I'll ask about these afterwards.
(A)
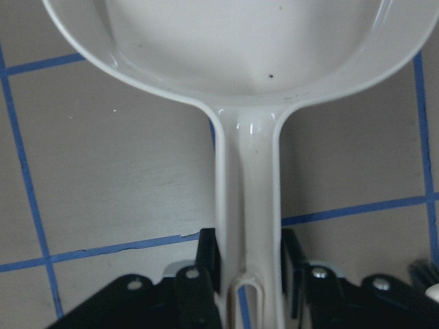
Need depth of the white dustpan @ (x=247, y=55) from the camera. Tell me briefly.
Somewhere near 21.5 cm.
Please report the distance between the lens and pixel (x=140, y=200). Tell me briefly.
Depth: 38.7 cm.
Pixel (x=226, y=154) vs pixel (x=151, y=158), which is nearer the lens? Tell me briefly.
That's pixel (x=226, y=154).
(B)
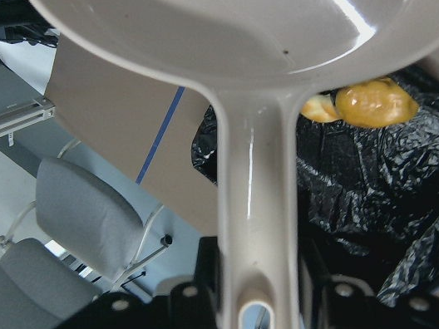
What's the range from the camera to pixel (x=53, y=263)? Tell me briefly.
Somewhere near 164.8 cm.
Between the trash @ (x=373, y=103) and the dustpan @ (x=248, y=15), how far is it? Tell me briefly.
My estimate is 27.5 cm.
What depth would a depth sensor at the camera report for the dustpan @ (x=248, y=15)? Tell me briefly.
About 19.8 cm.
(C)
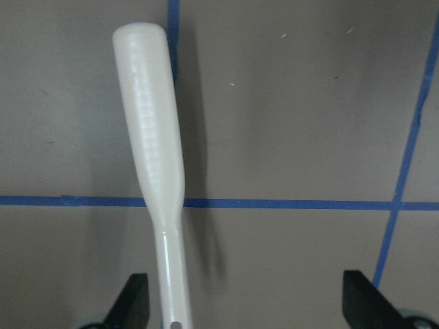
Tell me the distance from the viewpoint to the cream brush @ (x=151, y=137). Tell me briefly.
Roughly 23.9 cm.
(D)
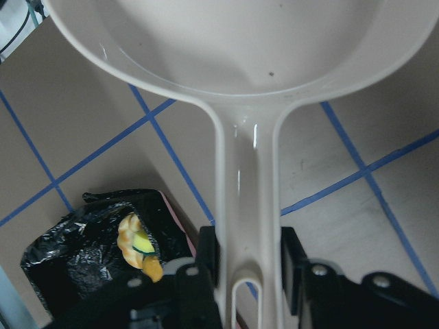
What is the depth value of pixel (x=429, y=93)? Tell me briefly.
The depth is 40.5 cm.
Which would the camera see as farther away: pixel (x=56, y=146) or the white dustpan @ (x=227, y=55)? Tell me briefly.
It would be pixel (x=56, y=146).
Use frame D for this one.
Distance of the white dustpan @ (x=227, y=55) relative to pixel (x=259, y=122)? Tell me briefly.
About 7.5 cm.
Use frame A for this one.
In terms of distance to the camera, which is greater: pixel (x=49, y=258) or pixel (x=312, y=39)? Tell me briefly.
Pixel (x=49, y=258).
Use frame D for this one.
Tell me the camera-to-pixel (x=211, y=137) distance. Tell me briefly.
Roughly 47.8 cm.
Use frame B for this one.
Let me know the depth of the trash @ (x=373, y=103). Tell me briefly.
Somewhere near 42.4 cm.
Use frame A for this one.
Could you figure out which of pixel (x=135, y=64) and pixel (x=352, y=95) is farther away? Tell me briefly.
Pixel (x=352, y=95), it's more distant.
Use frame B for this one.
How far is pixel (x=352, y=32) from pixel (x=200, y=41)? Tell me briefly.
Best guess: 7.6 cm.
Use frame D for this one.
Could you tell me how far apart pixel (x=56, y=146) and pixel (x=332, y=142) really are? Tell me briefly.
45.1 cm or so.
